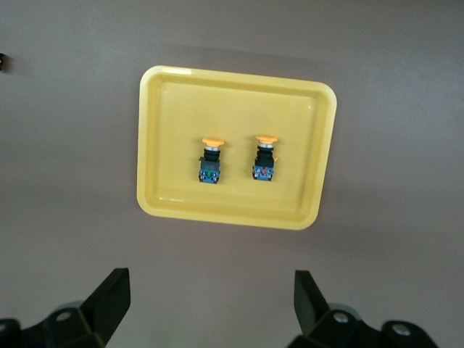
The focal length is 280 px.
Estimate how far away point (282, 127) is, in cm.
50.6
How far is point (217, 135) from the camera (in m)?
0.511
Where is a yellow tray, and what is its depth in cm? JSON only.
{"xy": [189, 105], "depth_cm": 50.0}
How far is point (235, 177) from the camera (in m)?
0.529
